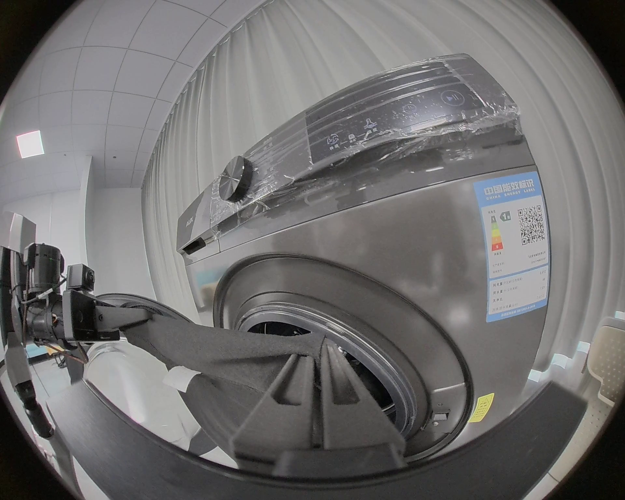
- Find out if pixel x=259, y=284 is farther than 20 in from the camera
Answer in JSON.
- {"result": false}
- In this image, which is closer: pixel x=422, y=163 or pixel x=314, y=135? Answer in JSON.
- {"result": "pixel x=422, y=163"}
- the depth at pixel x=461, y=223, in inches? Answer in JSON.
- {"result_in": 3.8}
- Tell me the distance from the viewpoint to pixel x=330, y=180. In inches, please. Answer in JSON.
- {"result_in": 5.5}
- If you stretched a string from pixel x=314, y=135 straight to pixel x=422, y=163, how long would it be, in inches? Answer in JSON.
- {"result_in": 3.9}
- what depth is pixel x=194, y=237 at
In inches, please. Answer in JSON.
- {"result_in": 10.8}
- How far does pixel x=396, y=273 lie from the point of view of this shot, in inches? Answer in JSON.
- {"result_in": 5.1}
